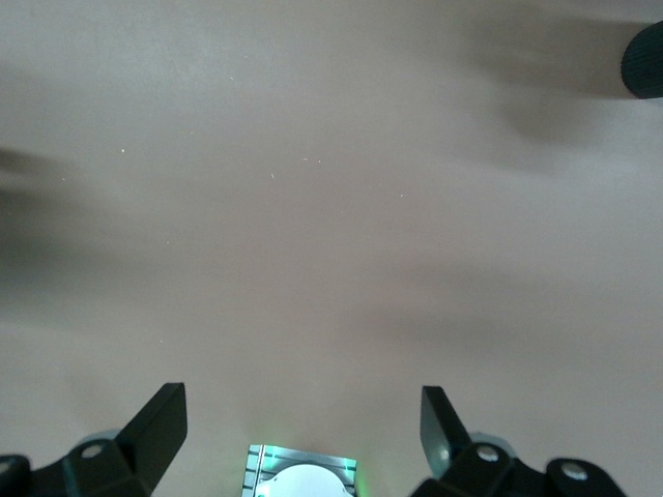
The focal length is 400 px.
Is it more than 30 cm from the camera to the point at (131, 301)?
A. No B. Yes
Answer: B. Yes
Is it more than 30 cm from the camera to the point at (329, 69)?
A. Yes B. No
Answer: A. Yes
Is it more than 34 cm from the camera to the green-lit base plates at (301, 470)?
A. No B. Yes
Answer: B. Yes
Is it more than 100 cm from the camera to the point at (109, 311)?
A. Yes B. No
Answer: B. No
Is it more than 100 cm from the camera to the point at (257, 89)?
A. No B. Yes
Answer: A. No
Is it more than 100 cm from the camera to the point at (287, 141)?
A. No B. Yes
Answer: A. No
